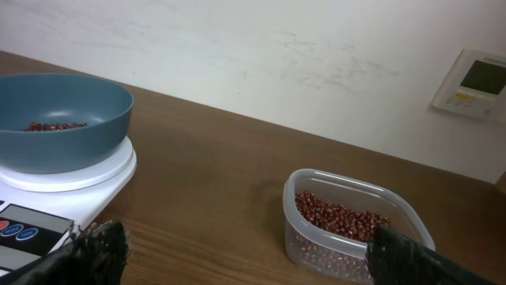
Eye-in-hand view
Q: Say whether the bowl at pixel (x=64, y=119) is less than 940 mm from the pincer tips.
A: Yes.
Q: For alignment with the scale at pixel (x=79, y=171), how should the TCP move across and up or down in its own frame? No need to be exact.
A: Move 20 cm left and 8 cm down.
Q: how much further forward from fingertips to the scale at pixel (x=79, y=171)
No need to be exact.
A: Still 18 cm.
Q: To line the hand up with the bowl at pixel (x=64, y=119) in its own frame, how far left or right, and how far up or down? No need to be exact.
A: The gripper should go 27 cm left and 5 cm down.
